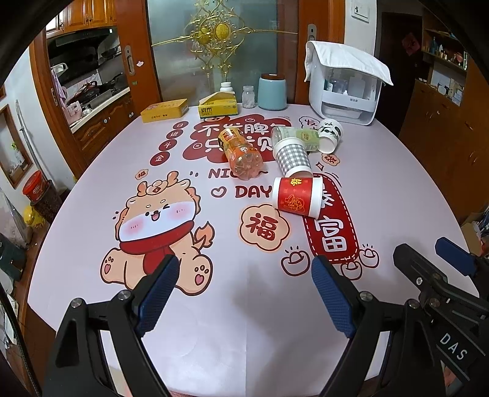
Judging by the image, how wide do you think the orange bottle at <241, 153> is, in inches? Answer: 2.2 in.
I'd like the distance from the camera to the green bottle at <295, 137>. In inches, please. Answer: 13.9 in.
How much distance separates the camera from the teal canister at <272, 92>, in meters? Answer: 0.576 m.
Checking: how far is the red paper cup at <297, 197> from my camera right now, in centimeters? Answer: 27.8 cm.
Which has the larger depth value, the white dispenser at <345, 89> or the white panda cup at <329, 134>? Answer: The white dispenser.
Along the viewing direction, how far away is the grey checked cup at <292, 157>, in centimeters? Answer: 33.2 cm.
